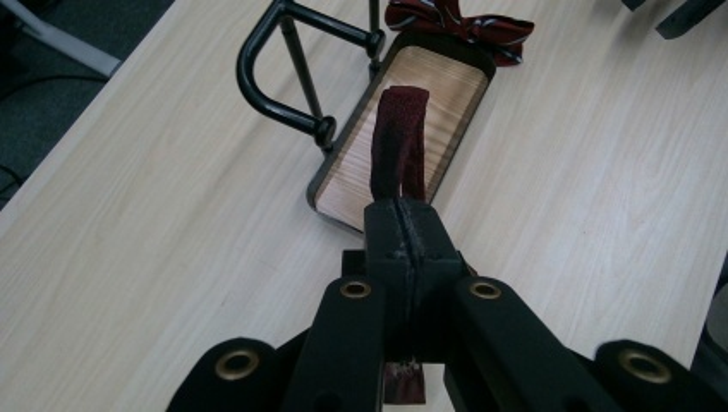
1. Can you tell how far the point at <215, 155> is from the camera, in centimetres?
Somewhere near 37 centimetres.
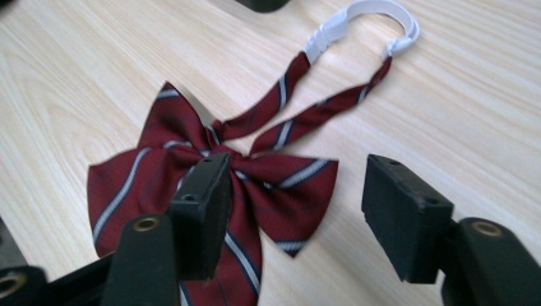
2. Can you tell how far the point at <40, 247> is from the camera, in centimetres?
Somewhere near 18 centimetres.
